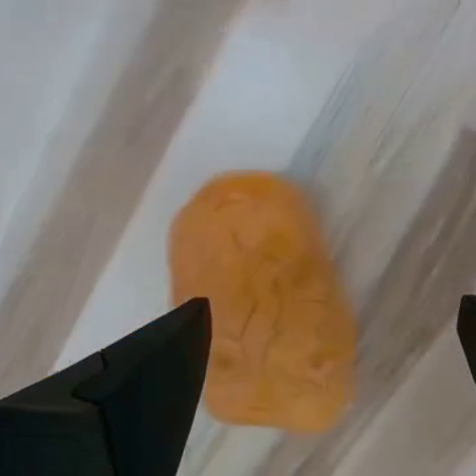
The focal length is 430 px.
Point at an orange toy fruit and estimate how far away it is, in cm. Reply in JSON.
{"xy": [262, 303], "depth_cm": 12.4}
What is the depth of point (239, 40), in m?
0.158
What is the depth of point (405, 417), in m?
0.184
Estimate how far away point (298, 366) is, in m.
0.128
